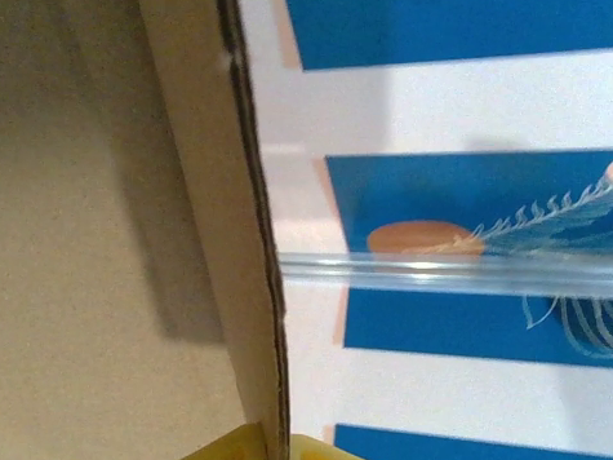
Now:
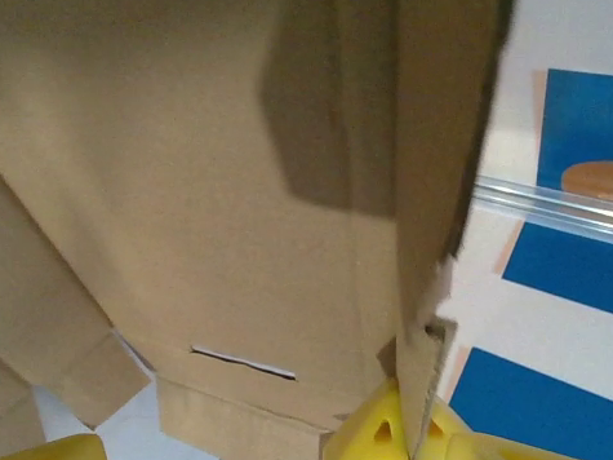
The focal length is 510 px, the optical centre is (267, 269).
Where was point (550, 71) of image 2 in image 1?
[327, 158]
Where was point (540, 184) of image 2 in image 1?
[351, 250]
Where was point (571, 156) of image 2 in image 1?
[369, 224]
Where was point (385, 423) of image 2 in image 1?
moved
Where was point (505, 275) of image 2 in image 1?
[345, 344]
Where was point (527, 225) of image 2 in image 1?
[351, 291]
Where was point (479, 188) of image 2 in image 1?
[299, 265]
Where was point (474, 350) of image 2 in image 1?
[338, 427]
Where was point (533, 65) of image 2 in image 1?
[310, 155]
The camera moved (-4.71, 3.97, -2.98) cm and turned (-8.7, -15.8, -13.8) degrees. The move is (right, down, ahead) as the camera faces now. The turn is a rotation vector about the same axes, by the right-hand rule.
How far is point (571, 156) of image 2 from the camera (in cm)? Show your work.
In image 1: (369, 224)
Lens distortion: small
Corrected for the turn = (369, 224) rotated by (8.7, 15.8, 13.8) degrees = (551, 183)
Parallax in y = 183 - 156 = 27 px
Pixels from centre = 183 - 269 = -86 px
Depth = (focal length * move down - pixels from centre * move ahead) / parallax = (510 * 3.97 - (-86) * (-2.98)) / 27 = (2024.7 - 256.28) / 27 = 1768.42 / 27 = 65.5 cm
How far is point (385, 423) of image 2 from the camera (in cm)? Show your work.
In image 1: it moved, so can't triangulate
Depth by eye ~ 14.2 cm
